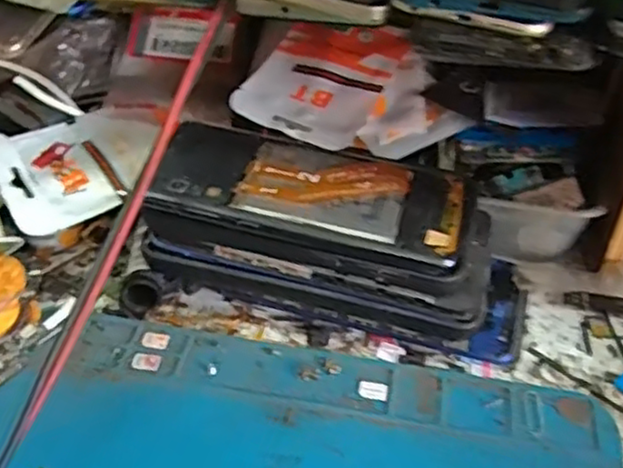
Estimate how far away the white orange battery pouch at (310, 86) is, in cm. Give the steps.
Opposite edges: (383, 27), (300, 141)
Physical size ≈ 8.2 cm
Size in pixels = √((383 - 300)² + (141 - 27)²) = 141 px
Focal length ≈ 700 px
Distance = focal length × physical size / size in pixels = 700 × 8.2 / 141 = 40.7 cm
